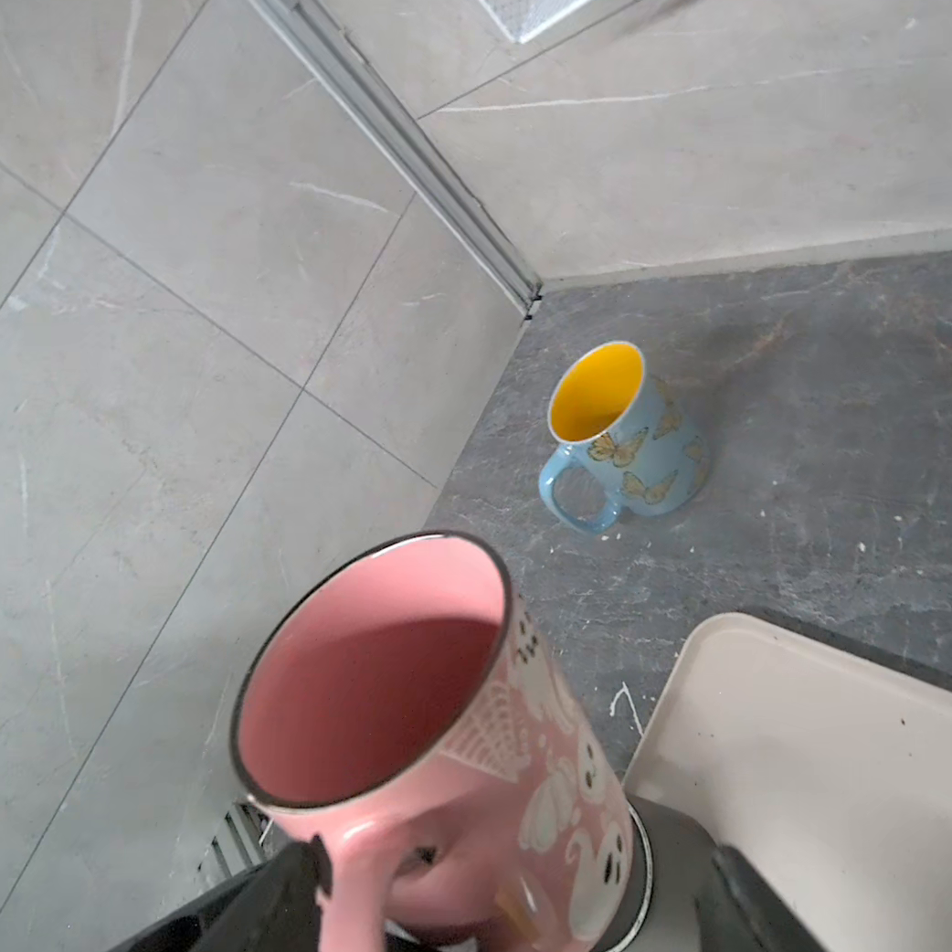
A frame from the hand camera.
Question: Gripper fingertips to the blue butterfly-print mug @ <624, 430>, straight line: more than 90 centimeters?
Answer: No

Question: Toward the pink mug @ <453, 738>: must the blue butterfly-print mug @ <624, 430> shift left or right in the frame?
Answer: Left

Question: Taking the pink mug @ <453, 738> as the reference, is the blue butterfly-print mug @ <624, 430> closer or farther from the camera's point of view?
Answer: Farther

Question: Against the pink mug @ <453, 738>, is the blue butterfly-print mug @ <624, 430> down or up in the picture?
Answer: Up

